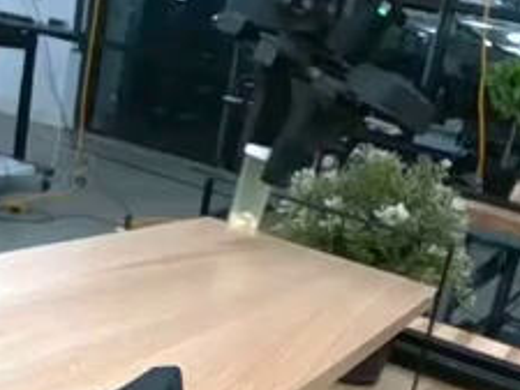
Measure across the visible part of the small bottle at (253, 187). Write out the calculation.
Actual size: about 5.9 cm
Opposite edges: (243, 230), (263, 147)
Size in the image = sqrt((263 - 243)^2 + (230 - 147)^2) = 85 px
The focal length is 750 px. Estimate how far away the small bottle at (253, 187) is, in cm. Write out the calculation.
Distance = focal length * actual size / size in the image = 750 * 5.9 / 85 = 52.1 cm
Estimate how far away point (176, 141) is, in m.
4.62
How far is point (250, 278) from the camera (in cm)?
46.2
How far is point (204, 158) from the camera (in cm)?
460.6
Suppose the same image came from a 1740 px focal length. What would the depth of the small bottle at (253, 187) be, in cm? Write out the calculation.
Distance = focal length * actual size / size in the image = 1740 * 5.9 / 85 = 120.8 cm
